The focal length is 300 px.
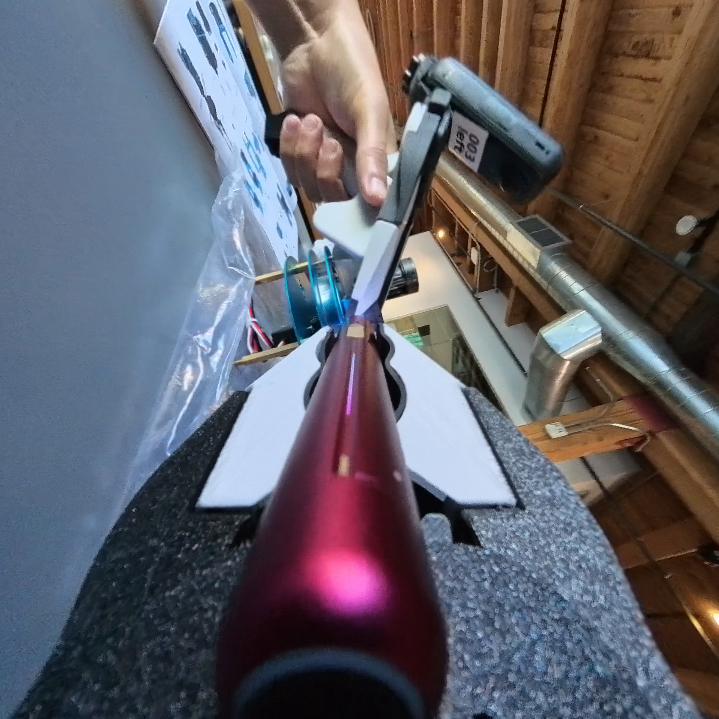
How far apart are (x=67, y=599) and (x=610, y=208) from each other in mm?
4104

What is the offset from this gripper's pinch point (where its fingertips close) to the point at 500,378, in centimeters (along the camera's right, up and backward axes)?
(220.4, -31.0, -455.0)

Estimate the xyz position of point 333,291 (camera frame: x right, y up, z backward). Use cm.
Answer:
(-1.7, 4.3, -19.2)

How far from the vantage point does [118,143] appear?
0.140 metres

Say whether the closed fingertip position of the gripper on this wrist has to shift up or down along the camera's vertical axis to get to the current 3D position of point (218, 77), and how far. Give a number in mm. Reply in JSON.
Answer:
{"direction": "up", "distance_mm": 282}

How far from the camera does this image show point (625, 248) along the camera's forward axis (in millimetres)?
2824

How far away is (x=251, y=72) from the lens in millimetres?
810

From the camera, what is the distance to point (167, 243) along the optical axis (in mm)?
156

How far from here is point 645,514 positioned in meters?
3.611

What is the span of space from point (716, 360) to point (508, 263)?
2.287 m

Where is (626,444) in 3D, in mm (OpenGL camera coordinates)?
(2240, -711, -2529)

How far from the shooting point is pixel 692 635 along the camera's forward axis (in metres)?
3.361

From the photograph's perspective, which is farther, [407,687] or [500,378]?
[500,378]

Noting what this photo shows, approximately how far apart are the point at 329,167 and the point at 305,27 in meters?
0.091

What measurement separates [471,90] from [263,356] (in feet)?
0.744

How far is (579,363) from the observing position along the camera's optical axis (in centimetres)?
279.6

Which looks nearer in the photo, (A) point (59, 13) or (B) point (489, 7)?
(A) point (59, 13)

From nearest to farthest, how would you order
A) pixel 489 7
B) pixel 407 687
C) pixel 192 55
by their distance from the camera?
1. pixel 407 687
2. pixel 192 55
3. pixel 489 7

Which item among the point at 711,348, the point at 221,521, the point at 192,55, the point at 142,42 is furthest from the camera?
the point at 711,348

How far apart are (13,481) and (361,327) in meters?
0.110

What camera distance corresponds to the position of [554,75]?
2.891m

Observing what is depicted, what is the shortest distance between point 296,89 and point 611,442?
10.366ft

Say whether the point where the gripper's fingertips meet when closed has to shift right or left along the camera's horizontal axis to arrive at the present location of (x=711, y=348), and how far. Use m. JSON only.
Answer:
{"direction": "right", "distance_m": 2.730}

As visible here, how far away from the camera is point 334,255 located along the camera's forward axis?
0.249m

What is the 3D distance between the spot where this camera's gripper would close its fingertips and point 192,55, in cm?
30.9

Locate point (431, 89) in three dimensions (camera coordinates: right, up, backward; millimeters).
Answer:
(50, 186, -208)

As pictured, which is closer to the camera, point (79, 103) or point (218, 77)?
point (79, 103)
